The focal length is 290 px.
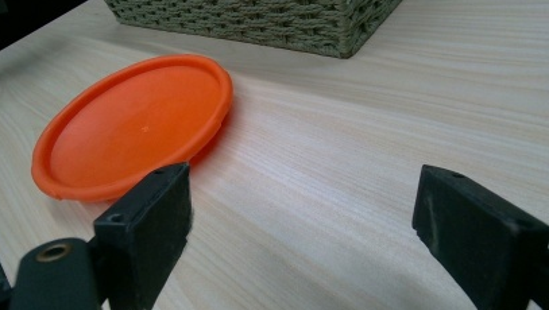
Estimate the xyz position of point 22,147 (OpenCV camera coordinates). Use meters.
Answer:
(-0.235, -0.007, 0.271)

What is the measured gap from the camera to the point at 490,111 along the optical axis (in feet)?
0.517

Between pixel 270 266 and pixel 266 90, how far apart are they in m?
0.134

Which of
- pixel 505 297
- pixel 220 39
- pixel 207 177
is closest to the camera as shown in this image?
pixel 505 297

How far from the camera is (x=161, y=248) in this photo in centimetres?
7.4

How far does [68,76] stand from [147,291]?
1.267ft

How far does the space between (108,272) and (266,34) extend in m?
0.233

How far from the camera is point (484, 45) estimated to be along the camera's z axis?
192 millimetres

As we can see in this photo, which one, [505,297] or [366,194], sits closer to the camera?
[505,297]

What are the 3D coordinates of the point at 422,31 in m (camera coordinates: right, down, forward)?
(0.111, -0.093, 0.219)

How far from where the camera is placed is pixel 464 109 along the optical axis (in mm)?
163

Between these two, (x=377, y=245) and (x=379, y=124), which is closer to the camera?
(x=377, y=245)

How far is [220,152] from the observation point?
7.62 inches

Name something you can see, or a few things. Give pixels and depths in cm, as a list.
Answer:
- plate (132,127): 23.1 cm

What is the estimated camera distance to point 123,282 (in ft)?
0.208

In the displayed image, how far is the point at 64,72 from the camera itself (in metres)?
0.368

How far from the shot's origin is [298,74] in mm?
226

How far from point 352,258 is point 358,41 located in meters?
0.163
